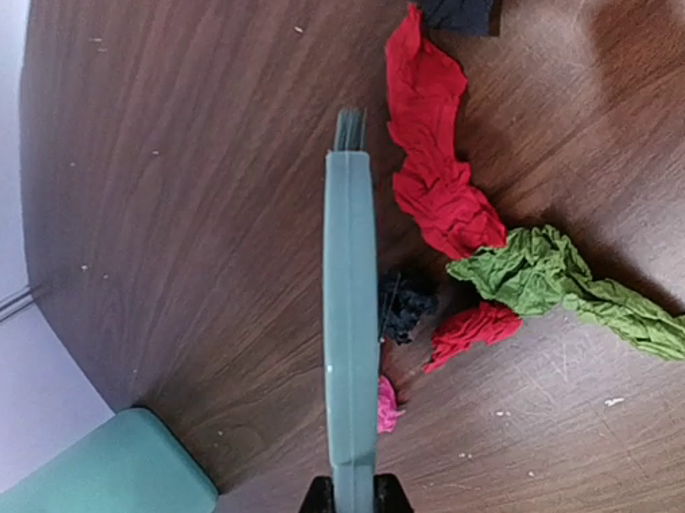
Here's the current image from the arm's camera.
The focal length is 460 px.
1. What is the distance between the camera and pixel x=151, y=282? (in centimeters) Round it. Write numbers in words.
thirty-seven centimetres
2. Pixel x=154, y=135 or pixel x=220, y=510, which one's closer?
pixel x=154, y=135
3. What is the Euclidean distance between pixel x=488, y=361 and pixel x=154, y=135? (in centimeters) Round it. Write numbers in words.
twenty-five centimetres
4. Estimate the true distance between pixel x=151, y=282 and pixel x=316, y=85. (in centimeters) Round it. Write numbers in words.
twenty-five centimetres
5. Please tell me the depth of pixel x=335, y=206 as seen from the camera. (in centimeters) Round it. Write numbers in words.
nine centimetres
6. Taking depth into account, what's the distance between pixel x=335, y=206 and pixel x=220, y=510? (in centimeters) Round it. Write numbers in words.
sixty-nine centimetres
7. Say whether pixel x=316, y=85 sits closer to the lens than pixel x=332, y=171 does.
nope
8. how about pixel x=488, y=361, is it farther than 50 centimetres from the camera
nope
